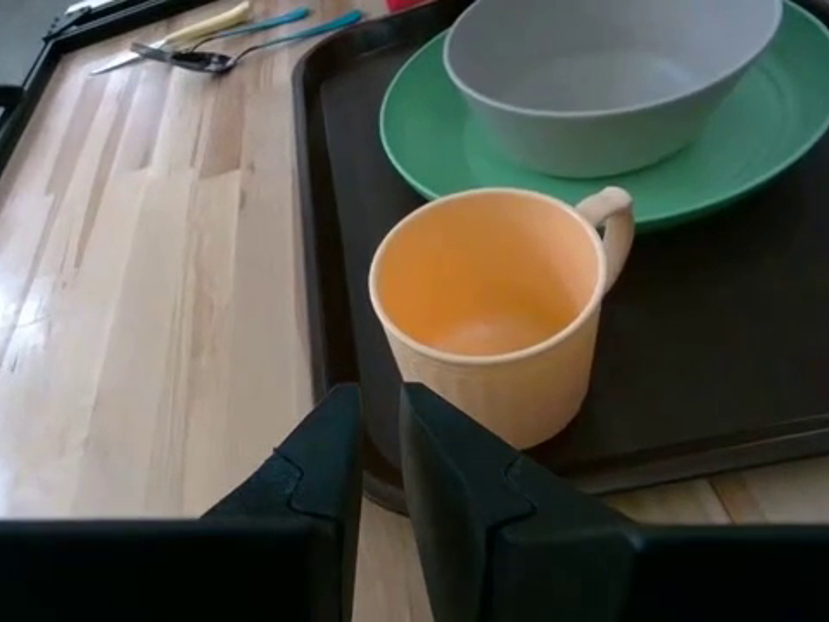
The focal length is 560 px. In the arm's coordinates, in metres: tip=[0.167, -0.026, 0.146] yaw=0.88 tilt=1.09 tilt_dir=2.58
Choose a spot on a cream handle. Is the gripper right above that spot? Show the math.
Cream handle: at (605, 206)
Where the gripper would land: (459, 615)
Error right in the image ≈ 0.086 m
Error up in the image ≈ 0.128 m
Image right, in the arm's axes = (cos(yaw), sin(yaw)) = (cos(0.88), sin(0.88)) = (0.637, 0.771)
Image up, in the arm's axes = (-sin(yaw), cos(yaw)) = (-0.771, 0.637)
Move = error right × image right + error up × image up = 0.086 × (0.637, 0.771) + 0.128 × (-0.771, 0.637) = (-0.044, 0.148) m
Target = tip + move = (0.167, -0.026) + (-0.044, 0.148) = (0.123, 0.122) m
Length of the move = √((-0.044)² + 0.148²) = 0.154 m
Lined up (within 0.02 m)? 0.154 ≥ 0.02, so no
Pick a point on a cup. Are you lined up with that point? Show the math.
Cup: at (494, 268)
Where the gripper would land: (459, 615)
Error right in the image ≈ 0.040 m
Error up in the image ≈ 0.129 m
Image right, in the arm's axes = (cos(yaw), sin(yaw)) = (cos(0.88), sin(0.88)) = (0.637, 0.771)
Image up, in the arm's axes = (-sin(yaw), cos(yaw)) = (-0.771, 0.637)
Move = error right × image right + error up × image up = 0.040 × (0.637, 0.771) + 0.129 × (-0.771, 0.637) = (-0.074, 0.113) m
Target = tip + move = (0.167, -0.026) + (-0.074, 0.113) = (0.093, 0.087) m
Length of the move = √((-0.074)² + 0.113²) = 0.135 m
Lined up (within 0.02 m)? 0.135 ≥ 0.02, so no
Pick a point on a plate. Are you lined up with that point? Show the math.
Plate: at (774, 114)
Where the gripper would land: (459, 615)
Error right in the image ≈ 0.214 m
Error up in the image ≈ 0.235 m
Image right, in the arm's axes = (cos(yaw), sin(yaw)) = (cos(0.88), sin(0.88)) = (0.637, 0.771)
Image up, in the arm's axes = (-sin(yaw), cos(yaw)) = (-0.771, 0.637)
Move = error right × image right + error up × image up = 0.214 × (0.637, 0.771) + 0.235 × (-0.771, 0.637) = (-0.045, 0.315) m
Target = tip + move = (0.167, -0.026) + (-0.045, 0.315) = (0.122, 0.289) m
Length of the move = √((-0.045)² + 0.315²) = 0.318 m
Lined up (within 0.02 m)? 0.318 ≥ 0.02, so no
